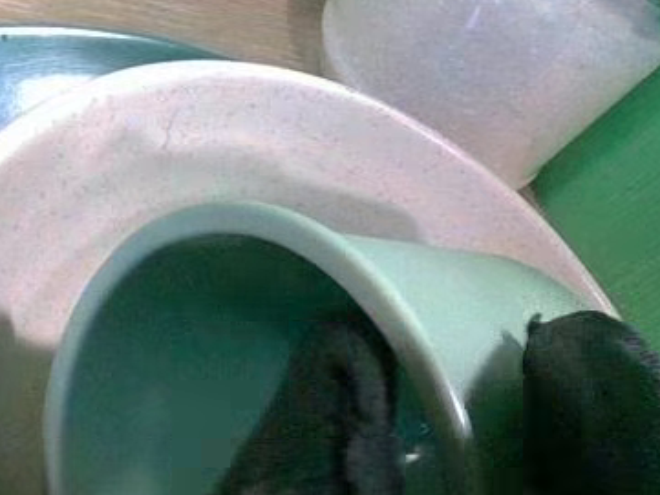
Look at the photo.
- which nearer the point at (309,494) vs the point at (271,236): the point at (309,494)
- camera depth of the point at (319,329): 8.2 cm
- camera depth of the point at (591,386): 7.1 cm
- the point at (463,192) camera range: 18.2 cm
- closer to viewer the point at (618,404) vs the point at (8,73): the point at (618,404)
- Euclidean distance the point at (591,386) to the point at (8,73): 15.0 cm
